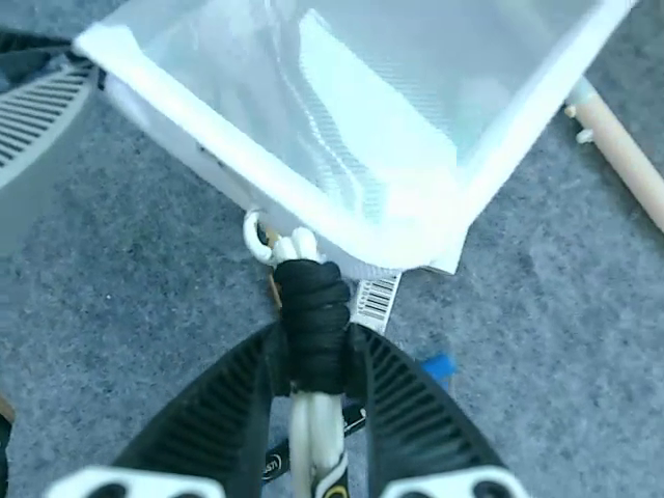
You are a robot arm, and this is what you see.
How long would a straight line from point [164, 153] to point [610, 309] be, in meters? I'd say 0.206m.
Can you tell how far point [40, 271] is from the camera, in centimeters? 20.1cm or so.
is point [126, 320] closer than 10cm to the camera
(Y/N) N
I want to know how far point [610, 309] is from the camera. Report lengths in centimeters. 20.3cm from the camera.
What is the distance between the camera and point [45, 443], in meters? 0.196m.
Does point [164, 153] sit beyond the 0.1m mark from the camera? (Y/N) Y
